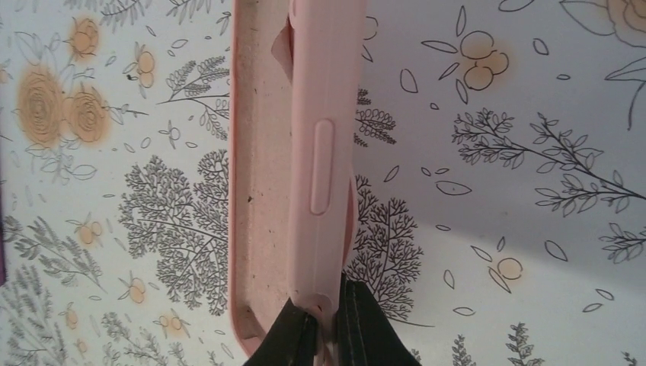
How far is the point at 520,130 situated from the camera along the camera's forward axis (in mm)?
100

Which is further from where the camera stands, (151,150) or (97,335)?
(97,335)

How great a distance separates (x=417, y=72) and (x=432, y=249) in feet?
0.201

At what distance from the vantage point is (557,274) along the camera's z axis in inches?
4.00

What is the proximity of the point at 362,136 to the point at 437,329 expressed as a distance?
0.246 ft

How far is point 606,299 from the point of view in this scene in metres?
0.098

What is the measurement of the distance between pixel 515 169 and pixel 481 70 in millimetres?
33

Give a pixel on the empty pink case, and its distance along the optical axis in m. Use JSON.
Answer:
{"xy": [305, 152], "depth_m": 0.054}

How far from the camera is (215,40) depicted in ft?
0.449

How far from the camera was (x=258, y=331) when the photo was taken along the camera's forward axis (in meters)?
0.146

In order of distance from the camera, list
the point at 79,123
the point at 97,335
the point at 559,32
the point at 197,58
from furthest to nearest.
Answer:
1. the point at 97,335
2. the point at 79,123
3. the point at 197,58
4. the point at 559,32

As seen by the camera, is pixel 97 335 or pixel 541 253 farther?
pixel 97 335

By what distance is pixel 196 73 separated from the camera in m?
0.143

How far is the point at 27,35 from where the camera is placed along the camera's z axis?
0.182 metres

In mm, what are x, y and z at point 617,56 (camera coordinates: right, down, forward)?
(80, -36, 89)

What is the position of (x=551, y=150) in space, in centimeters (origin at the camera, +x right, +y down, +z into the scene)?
(6.8, -1.1, 9.8)

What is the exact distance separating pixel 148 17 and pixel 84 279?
15.5cm

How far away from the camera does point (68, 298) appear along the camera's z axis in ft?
0.668
